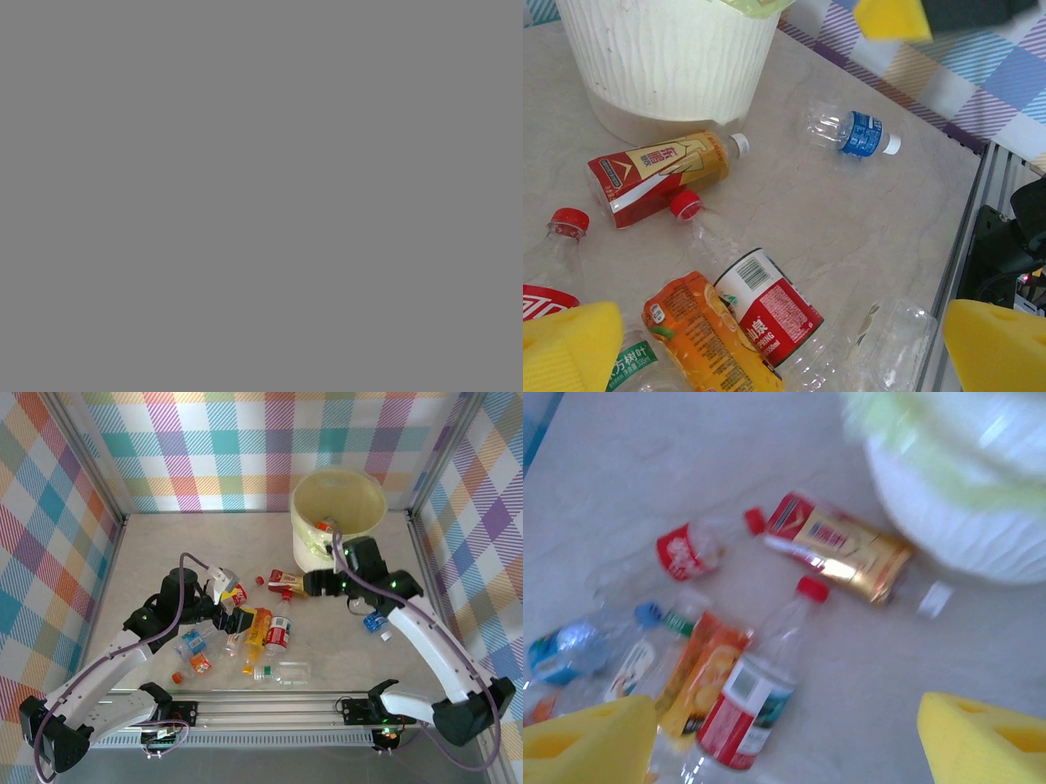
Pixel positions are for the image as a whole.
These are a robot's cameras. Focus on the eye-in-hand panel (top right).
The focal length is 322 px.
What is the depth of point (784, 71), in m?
0.604
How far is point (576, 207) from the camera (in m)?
0.345
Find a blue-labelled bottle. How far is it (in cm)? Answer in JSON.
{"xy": [854, 134], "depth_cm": 46.8}
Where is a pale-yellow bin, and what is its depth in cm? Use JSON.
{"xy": [670, 57], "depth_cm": 29.7}
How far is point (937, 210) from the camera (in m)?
0.498
